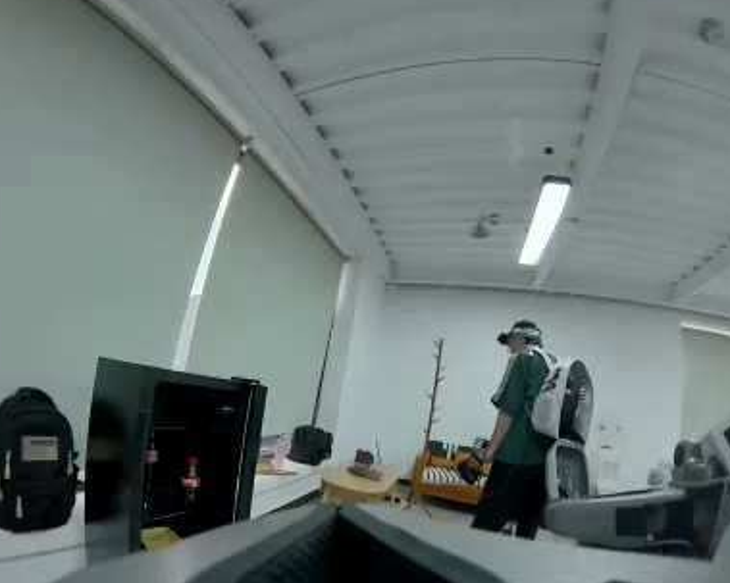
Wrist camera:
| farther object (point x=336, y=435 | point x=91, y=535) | point x=336, y=435 |
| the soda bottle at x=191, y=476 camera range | 70 cm |
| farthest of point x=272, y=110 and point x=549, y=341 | point x=549, y=341 |
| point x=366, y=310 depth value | 337 cm |
